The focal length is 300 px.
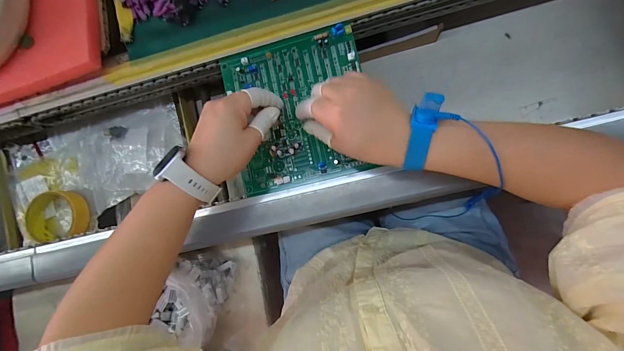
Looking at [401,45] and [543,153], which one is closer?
[543,153]

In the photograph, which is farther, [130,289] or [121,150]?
[121,150]

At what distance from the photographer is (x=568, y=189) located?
0.889 feet

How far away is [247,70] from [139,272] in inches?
10.55

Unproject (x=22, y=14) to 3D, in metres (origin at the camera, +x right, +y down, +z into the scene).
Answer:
(-0.381, -0.212, 0.402)

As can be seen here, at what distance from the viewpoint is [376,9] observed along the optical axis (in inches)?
14.78

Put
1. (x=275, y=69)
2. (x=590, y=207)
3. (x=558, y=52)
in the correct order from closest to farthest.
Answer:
(x=590, y=207)
(x=275, y=69)
(x=558, y=52)

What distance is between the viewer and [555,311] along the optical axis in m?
0.23

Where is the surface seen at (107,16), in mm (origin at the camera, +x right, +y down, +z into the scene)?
(-282, -220, 419)

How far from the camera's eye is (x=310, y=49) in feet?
1.28

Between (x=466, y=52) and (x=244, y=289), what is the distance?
1.877 feet

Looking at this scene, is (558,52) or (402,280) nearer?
(402,280)

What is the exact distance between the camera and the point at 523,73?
17.57 inches

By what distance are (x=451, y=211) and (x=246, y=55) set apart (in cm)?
39.2

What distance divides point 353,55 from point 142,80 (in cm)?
29.0

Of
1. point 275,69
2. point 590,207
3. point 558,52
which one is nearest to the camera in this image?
point 590,207

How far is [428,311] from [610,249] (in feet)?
0.46

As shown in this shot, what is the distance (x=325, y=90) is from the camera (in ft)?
0.96

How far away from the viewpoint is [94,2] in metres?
0.41

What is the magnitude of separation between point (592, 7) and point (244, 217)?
1.842 feet

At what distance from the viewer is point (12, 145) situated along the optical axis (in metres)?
0.53

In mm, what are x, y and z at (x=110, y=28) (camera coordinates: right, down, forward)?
(-277, -202, 418)

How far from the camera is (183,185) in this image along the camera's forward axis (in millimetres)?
275
